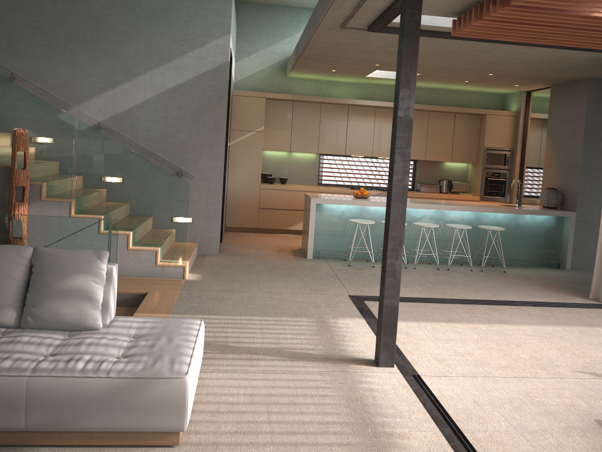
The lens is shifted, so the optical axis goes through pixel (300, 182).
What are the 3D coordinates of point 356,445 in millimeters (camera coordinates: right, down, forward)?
(304, 1438, 2846)

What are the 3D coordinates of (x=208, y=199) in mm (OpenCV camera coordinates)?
(-1310, 248, 7397)

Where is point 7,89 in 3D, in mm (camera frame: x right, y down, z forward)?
(-3252, -1027, 5766)

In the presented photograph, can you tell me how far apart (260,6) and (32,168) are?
5.61m

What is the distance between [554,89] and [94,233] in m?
7.82

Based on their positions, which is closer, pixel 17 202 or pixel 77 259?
pixel 77 259

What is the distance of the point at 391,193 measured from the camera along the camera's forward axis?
3829mm

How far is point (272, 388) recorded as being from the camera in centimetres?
345

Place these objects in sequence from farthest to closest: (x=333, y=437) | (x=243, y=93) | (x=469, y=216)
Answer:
(x=243, y=93), (x=469, y=216), (x=333, y=437)

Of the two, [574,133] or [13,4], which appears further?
[574,133]

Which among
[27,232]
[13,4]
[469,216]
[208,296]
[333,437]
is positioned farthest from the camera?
[469,216]

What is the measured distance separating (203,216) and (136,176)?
5.29 ft

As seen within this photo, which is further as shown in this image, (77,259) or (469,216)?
(469,216)

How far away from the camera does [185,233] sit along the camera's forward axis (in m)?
6.08

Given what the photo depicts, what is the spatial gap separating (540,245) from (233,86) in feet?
19.9

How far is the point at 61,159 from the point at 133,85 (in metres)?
1.74

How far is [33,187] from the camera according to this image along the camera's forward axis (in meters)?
5.79

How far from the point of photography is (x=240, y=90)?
9.95 metres

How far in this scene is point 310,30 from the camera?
626 cm

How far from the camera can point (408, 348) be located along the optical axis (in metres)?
4.38

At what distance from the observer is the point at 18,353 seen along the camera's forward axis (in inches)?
110

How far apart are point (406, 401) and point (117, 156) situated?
415 cm

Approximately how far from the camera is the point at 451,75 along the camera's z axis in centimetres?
845
